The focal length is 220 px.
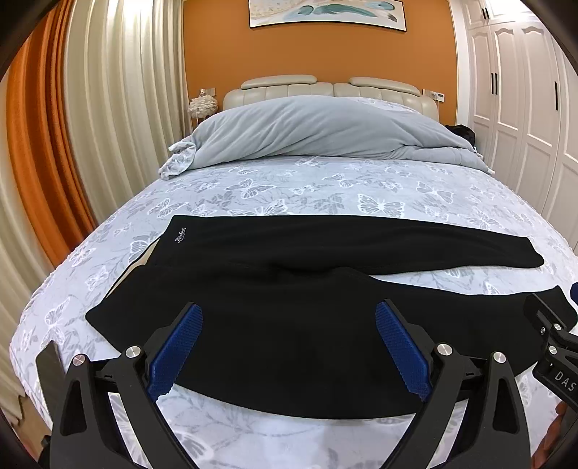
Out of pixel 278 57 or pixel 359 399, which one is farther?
pixel 278 57

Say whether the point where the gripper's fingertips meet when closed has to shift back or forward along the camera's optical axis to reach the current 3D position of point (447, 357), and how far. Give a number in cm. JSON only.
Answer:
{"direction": "back", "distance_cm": 6.9}

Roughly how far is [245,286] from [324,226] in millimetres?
191

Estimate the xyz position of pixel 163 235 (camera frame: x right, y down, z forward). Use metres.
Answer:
(-0.275, -0.015, 0.429)

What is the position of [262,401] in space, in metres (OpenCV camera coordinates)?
(-0.028, 0.160, 0.182)

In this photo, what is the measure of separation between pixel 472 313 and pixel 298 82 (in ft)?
6.173

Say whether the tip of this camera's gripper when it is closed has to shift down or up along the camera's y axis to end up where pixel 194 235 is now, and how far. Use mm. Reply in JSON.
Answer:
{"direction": "up", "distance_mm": 49}

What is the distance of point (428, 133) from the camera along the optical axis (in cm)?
87.6

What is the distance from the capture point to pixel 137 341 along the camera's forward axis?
8.95 inches

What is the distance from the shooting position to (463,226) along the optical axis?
1.412 ft

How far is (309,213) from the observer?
0.499 m

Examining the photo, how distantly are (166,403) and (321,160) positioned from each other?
890mm

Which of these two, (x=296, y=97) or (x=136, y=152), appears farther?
(x=136, y=152)

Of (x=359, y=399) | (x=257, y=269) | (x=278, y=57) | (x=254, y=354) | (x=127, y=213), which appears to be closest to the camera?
(x=359, y=399)

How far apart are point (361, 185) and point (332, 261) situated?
391 mm

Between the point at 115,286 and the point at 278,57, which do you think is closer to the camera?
the point at 115,286

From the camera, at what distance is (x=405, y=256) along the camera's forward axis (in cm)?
33.2

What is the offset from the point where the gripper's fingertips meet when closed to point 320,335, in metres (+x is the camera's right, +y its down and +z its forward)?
(0.036, 0.073, 0.112)

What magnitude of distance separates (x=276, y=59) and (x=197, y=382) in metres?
2.194

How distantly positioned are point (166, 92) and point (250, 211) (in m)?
1.874

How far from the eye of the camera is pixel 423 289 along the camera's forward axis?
0.281 meters

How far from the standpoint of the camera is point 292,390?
7.54 inches

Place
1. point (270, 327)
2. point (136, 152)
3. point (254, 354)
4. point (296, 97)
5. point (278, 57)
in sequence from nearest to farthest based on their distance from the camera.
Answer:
point (254, 354) → point (270, 327) → point (296, 97) → point (136, 152) → point (278, 57)

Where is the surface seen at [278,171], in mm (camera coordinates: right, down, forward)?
(-42, -252, 767)

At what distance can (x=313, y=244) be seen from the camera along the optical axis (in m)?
0.362

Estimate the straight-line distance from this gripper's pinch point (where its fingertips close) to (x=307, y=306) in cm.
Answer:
15.3

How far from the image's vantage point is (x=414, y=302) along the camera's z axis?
26.4cm
